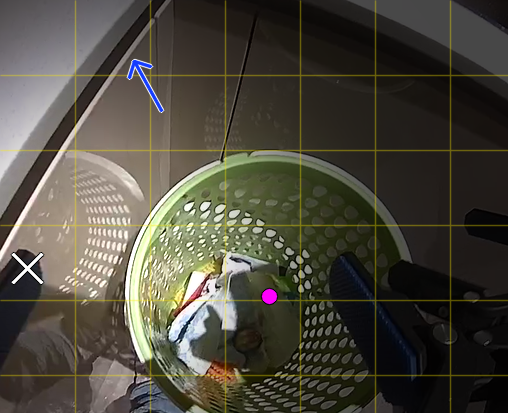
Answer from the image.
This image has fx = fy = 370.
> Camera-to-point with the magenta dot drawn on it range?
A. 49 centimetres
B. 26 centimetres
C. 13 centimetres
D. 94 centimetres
A
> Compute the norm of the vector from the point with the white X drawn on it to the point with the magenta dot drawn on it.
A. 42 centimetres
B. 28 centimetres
A
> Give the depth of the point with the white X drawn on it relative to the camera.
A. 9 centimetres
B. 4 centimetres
A
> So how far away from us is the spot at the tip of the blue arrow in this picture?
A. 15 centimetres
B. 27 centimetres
B
